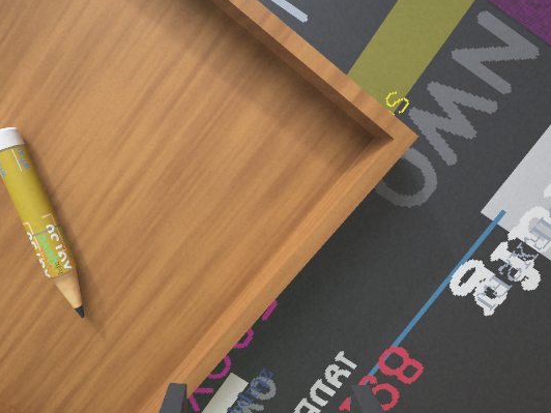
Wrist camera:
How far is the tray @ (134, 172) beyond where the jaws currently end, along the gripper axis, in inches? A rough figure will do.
I'd say 2 inches.
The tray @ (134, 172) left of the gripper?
Yep
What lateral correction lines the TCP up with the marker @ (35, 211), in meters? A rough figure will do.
Should be 0.09 meters to the left.
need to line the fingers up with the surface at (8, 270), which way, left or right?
That's left.
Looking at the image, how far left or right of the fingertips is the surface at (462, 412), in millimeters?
That's 96 millimeters to the right.
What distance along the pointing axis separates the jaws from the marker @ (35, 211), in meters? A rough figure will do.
Estimated 0.05 meters.
